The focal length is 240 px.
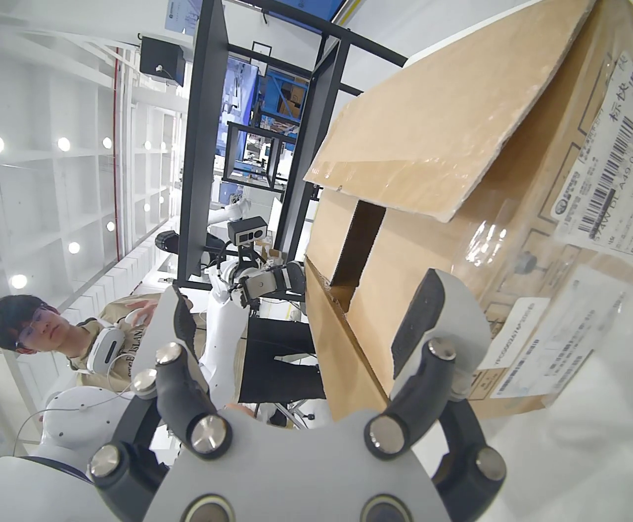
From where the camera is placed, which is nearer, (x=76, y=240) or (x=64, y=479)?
(x=64, y=479)

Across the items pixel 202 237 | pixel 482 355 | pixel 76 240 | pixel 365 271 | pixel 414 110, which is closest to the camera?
pixel 482 355

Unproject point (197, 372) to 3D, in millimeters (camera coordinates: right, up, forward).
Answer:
(-38, -36, 80)

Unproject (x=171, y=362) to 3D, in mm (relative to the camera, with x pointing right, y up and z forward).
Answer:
(-43, -30, 73)

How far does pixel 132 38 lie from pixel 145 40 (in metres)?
0.144

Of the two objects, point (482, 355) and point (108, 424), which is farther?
point (108, 424)

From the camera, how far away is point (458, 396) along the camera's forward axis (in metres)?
0.074

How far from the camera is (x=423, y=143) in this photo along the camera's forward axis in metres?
0.132

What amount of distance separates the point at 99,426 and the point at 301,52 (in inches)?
163.69

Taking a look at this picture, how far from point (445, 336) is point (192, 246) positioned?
0.786 metres

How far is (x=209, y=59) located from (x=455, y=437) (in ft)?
2.668

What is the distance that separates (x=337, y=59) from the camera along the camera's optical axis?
23.93 inches

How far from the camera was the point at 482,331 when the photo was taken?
0.247ft

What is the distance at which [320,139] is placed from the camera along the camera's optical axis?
0.673 m

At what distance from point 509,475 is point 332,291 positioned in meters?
0.254

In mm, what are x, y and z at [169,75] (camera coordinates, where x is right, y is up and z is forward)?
(-1805, 2428, 2880)

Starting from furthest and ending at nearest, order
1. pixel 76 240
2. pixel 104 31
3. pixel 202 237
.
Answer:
1. pixel 76 240
2. pixel 104 31
3. pixel 202 237

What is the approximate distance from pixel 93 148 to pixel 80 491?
5.239m

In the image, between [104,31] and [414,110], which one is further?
[104,31]

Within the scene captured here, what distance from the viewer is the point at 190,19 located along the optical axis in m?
2.589

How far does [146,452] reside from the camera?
0.218ft

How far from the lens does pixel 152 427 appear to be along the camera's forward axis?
7.2cm

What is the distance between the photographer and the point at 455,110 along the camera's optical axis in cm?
11.8
